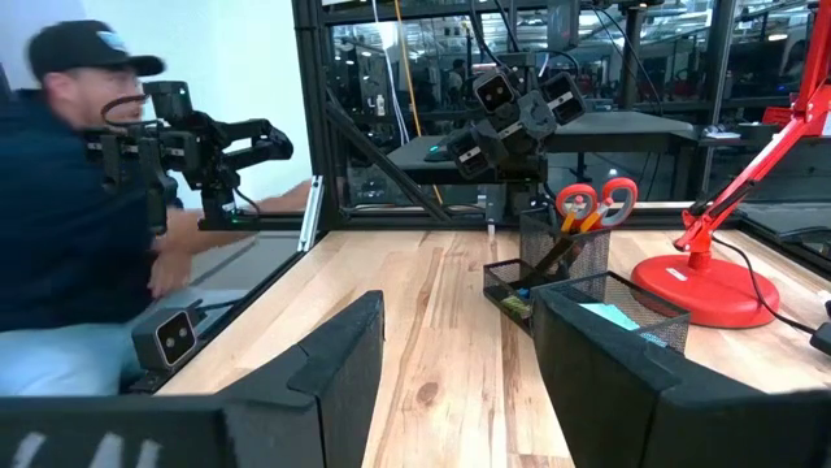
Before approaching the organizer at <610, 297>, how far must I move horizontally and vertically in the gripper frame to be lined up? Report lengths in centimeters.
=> right 20.4 cm, down 17.9 cm
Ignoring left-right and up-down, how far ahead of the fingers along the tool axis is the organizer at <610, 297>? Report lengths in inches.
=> 13.0 in
